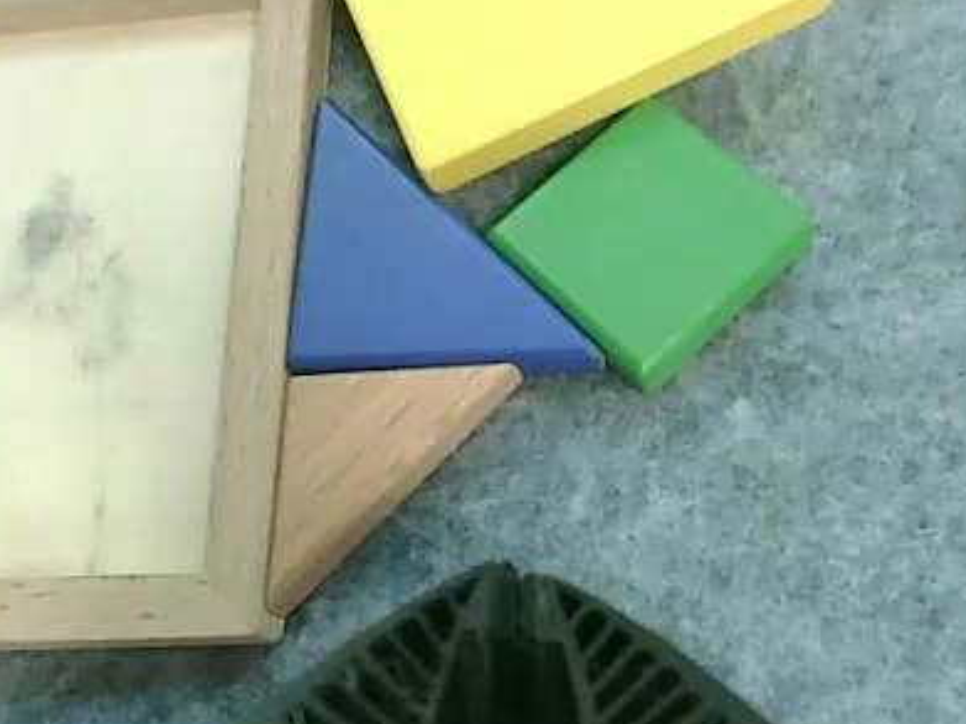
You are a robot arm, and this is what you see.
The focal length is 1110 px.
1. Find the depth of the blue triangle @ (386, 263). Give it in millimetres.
~168 mm.
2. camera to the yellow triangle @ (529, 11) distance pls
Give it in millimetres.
~171 mm.
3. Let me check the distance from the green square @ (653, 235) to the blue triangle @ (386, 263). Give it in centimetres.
~4 cm.
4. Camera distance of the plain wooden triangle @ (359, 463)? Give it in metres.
~0.16 m.
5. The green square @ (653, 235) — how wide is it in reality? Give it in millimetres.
~34 mm.
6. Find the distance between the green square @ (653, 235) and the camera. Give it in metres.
~0.16 m.
